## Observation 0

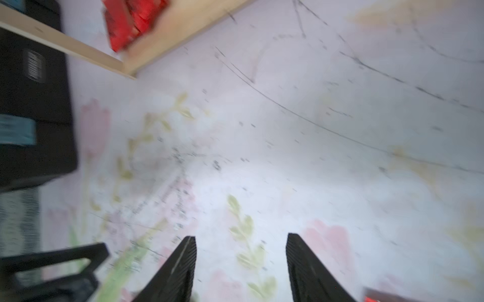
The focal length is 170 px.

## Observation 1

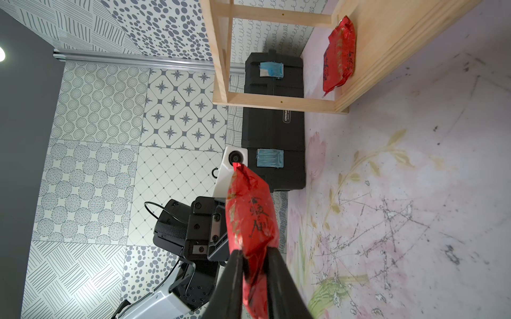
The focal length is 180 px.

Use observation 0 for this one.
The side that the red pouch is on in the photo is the left.
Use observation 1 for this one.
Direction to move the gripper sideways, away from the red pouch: left.
